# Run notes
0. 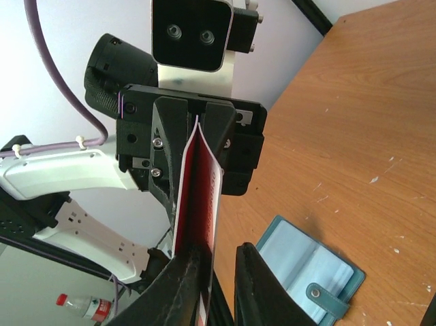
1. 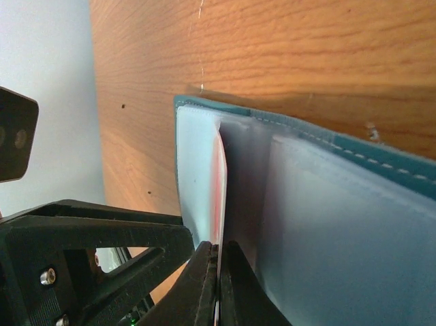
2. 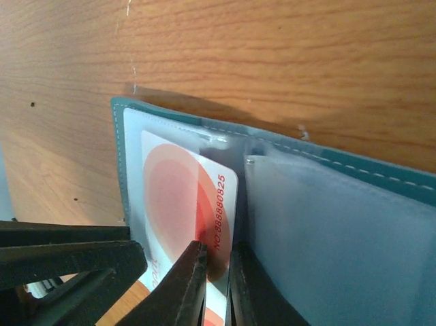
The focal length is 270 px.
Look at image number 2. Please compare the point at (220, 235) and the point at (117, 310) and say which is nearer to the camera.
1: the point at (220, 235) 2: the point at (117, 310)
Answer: 1
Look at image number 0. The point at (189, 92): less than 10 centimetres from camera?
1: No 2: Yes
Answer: 1
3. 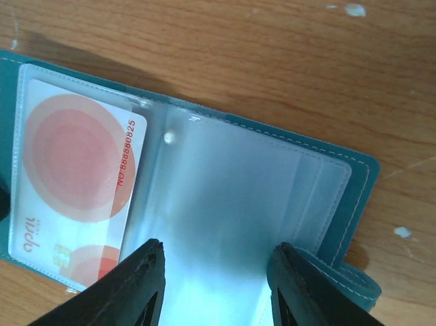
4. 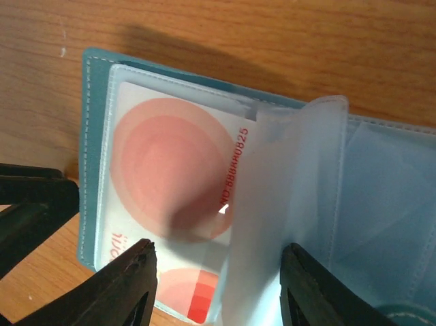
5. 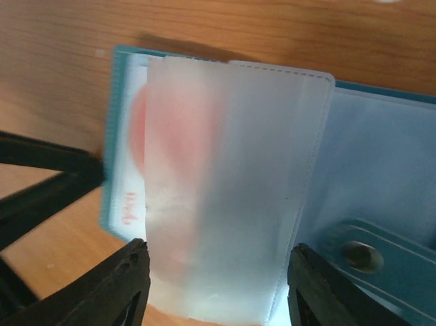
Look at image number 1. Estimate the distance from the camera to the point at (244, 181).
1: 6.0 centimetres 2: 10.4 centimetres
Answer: 2
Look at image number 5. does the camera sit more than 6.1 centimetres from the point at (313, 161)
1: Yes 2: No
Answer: 1
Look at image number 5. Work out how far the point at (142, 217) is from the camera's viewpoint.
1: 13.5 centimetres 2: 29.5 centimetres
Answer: 1
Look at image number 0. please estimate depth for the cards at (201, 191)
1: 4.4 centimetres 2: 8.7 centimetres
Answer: 2
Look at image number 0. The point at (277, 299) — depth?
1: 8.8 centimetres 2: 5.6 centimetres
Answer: 2
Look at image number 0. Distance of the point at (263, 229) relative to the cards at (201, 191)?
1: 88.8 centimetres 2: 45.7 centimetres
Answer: 2
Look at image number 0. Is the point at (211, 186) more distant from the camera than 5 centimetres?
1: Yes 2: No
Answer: 1
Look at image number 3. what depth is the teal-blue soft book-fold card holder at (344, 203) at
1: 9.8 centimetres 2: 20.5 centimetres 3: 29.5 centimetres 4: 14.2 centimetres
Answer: 1
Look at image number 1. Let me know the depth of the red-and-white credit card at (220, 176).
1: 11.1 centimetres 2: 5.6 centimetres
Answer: 1
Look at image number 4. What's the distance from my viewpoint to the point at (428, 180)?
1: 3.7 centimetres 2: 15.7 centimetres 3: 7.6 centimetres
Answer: 3
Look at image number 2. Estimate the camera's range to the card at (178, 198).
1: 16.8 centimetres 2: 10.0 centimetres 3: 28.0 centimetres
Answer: 2
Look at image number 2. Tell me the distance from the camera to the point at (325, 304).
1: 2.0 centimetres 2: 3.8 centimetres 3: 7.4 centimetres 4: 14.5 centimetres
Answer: 3
